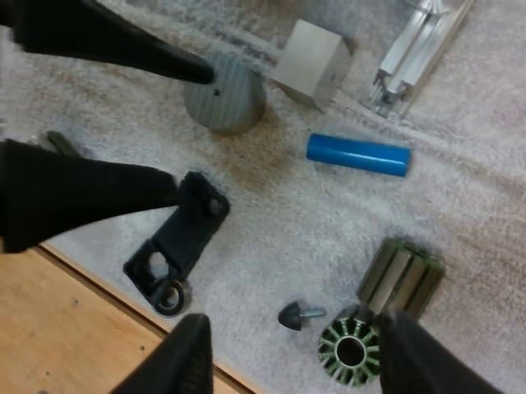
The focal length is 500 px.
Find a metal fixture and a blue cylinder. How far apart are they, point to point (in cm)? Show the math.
Metal fixture: at (409, 61), depth ≈ 29.8 cm
Blue cylinder: at (370, 156), depth ≈ 31.4 cm
Gap in the image plane ≈ 5.8 cm
Depth gap = 31.4 − 29.8 = 1.6 cm
Total distance = √(gap in the image plane² + depth gap²) = √(5.8² + 1.6²) = 6.0 cm
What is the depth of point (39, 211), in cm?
17.0
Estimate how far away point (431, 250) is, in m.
0.32
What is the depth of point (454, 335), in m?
0.31
